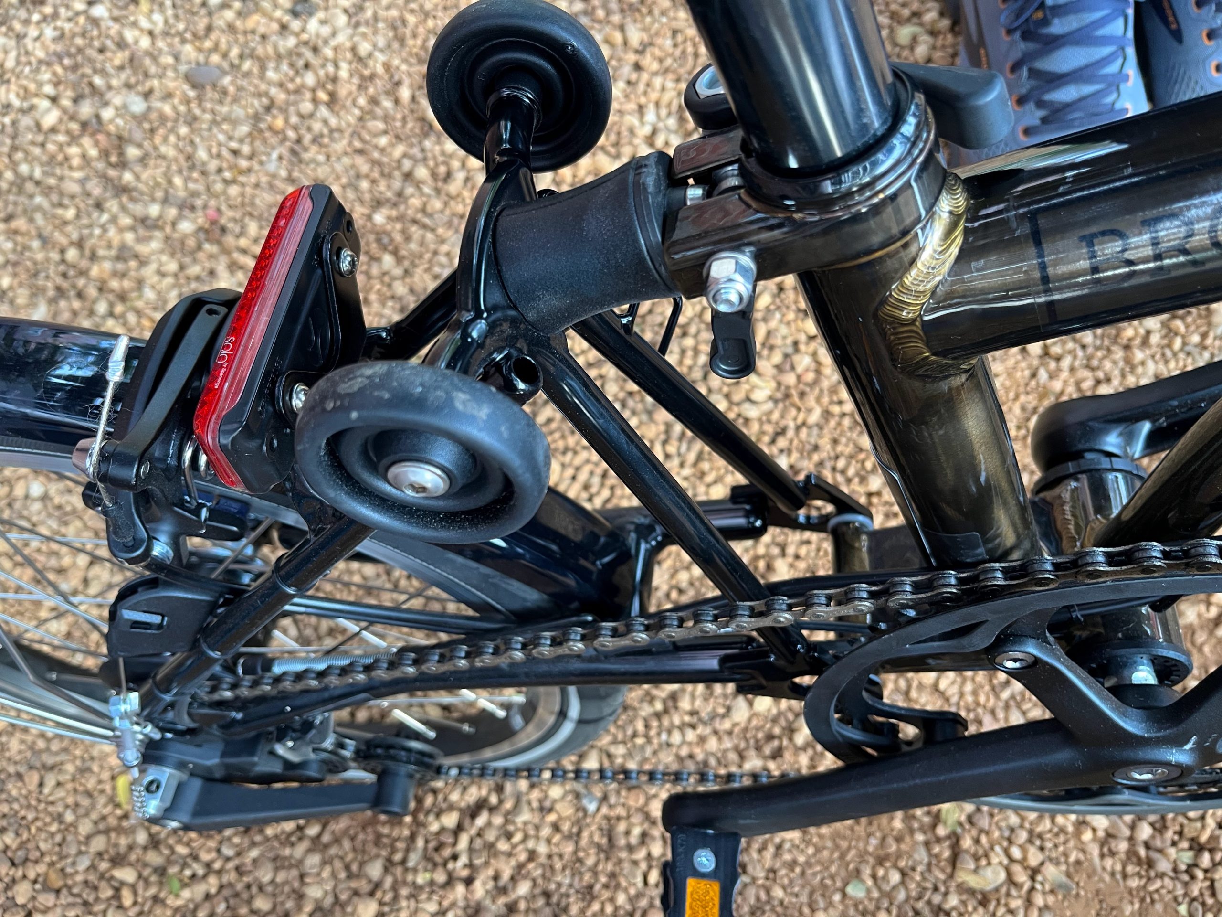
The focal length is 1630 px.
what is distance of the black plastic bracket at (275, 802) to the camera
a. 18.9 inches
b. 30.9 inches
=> b
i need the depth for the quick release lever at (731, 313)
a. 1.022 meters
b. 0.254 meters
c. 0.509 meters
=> c
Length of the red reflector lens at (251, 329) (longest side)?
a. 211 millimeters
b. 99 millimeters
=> b
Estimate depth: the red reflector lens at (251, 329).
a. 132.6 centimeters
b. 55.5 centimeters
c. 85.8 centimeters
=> b
